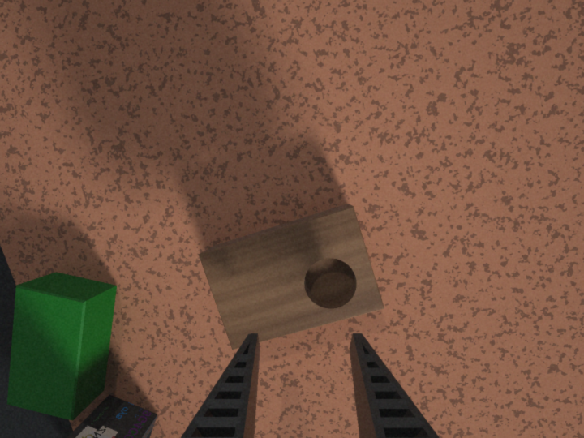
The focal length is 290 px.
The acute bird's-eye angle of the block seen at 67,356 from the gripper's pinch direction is 79 deg.
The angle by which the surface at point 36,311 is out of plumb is 90 deg.
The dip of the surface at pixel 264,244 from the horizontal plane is 0 deg.
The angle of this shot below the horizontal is 82 deg.
